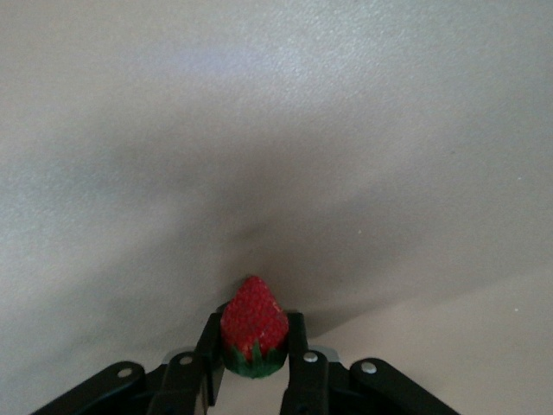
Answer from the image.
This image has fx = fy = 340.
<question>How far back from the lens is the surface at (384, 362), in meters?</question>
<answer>0.110 meters, roughly.</answer>
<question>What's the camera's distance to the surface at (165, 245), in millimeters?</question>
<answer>The surface at (165, 245) sits about 147 millimeters away.</answer>
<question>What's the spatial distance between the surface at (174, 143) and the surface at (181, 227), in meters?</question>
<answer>That's roughly 0.036 meters.</answer>
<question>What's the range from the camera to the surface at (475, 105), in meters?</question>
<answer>Maybe 0.135 meters.</answer>
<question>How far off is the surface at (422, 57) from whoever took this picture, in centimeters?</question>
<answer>It's 12.8 centimeters away.</answer>
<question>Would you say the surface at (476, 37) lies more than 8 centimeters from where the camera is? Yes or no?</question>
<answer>Yes</answer>
